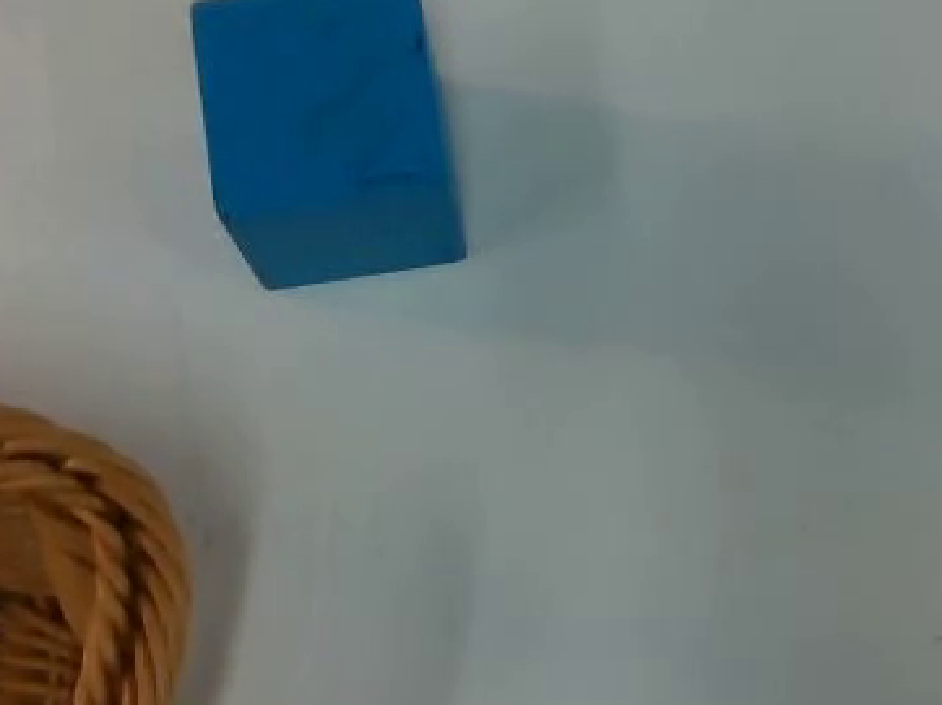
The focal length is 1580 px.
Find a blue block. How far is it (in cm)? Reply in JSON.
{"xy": [331, 167], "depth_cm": 33.6}
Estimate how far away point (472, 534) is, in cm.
36.5
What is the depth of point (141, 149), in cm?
39.0
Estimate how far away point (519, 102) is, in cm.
39.1
